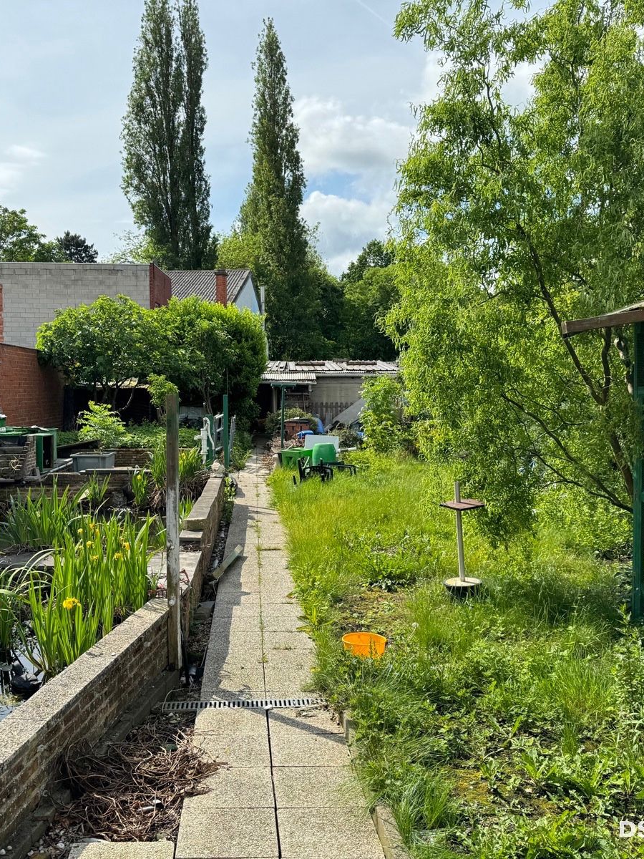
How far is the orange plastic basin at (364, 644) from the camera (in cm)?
500.4
